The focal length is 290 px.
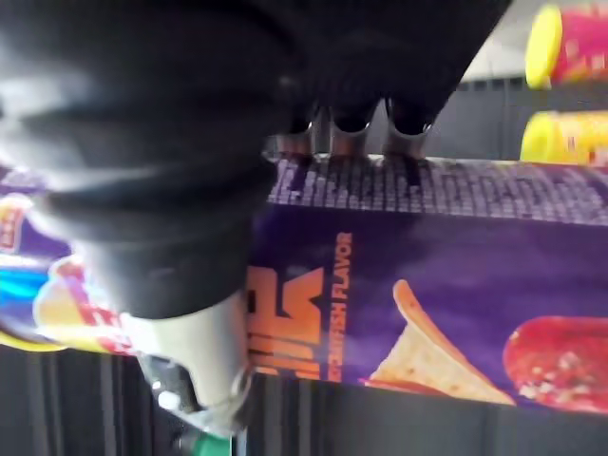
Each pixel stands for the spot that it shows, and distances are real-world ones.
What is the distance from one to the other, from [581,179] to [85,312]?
6.15 inches

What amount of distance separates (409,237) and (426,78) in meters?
0.040

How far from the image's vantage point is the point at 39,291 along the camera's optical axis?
93 millimetres

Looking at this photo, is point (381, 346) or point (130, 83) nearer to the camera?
point (130, 83)

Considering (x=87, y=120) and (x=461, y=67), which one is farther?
(x=461, y=67)

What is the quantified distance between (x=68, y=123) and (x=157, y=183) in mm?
14

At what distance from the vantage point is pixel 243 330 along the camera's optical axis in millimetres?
75

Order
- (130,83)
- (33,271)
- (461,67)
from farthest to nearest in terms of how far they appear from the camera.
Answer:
(33,271) > (461,67) > (130,83)

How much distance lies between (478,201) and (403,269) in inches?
1.11

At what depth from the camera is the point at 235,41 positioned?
43mm

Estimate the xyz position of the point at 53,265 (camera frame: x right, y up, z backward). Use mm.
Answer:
(-76, -8, -90)

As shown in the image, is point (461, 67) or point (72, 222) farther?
point (461, 67)

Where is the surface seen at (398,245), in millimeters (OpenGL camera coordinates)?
(27, -2, -76)

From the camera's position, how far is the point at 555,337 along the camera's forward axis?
0.233ft

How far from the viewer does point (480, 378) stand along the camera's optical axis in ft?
0.256

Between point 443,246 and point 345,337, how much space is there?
0.117 ft

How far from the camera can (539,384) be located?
0.075 metres

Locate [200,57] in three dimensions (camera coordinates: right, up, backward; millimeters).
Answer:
(-13, 26, -41)

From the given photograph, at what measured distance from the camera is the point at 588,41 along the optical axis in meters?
0.231

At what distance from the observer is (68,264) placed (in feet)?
0.293

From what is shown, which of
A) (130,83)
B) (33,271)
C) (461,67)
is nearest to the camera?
(130,83)

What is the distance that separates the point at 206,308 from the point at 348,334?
0.040m

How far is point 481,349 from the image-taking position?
75 millimetres
